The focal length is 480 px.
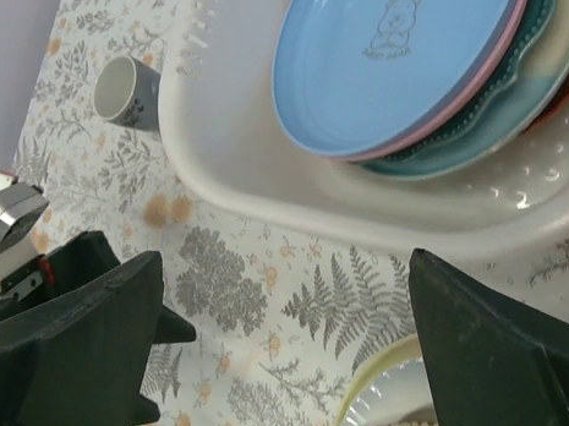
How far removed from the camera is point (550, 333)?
3.30 inches

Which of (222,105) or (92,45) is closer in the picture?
(222,105)

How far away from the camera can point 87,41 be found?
68.8cm

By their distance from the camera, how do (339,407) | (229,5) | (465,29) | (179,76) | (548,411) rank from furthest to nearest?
1. (339,407)
2. (229,5)
3. (179,76)
4. (465,29)
5. (548,411)

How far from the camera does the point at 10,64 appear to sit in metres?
0.763

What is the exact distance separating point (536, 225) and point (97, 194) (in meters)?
0.547

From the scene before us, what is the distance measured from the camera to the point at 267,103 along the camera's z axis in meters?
0.376

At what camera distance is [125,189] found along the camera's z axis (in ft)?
1.901

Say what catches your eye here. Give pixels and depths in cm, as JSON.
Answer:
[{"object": "small grey cup", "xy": [125, 92], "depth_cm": 47.3}, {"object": "blue plate", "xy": [400, 16], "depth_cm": 30.6}]

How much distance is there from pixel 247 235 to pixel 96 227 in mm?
249

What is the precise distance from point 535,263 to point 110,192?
1.570 ft

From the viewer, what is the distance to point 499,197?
32.6 centimetres

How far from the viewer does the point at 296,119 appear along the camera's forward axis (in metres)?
0.347

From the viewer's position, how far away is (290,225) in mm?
255

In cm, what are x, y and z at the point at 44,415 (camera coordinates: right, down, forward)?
(-3.9, 3.3, 7.8)

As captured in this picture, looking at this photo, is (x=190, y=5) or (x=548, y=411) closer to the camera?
(x=548, y=411)

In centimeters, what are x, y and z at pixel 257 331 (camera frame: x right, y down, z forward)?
(-2.4, 10.6, 43.4)

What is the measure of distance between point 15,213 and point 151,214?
0.236 m
